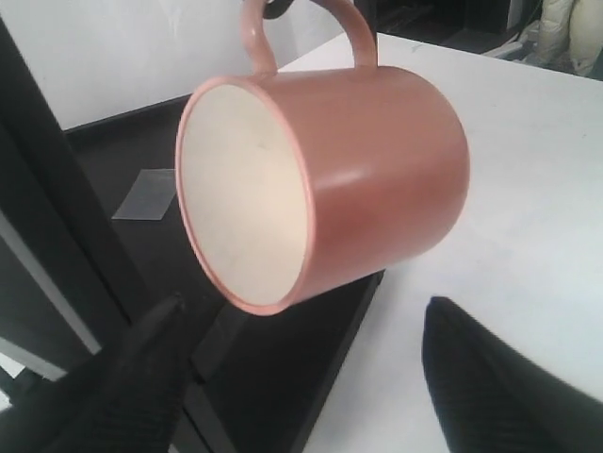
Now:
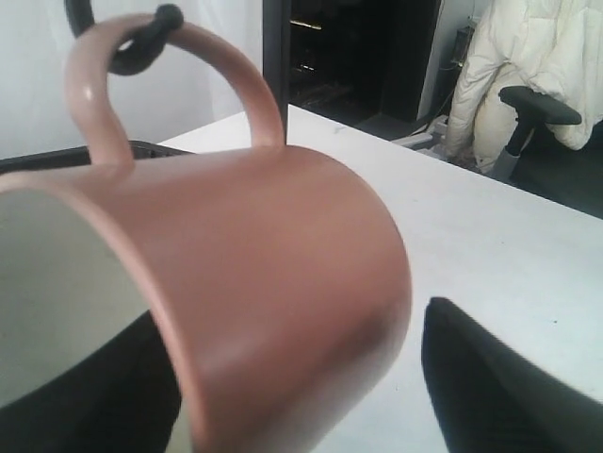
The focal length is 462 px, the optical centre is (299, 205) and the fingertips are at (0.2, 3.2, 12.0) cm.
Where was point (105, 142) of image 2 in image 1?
[261, 59]
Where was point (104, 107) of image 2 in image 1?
[262, 39]
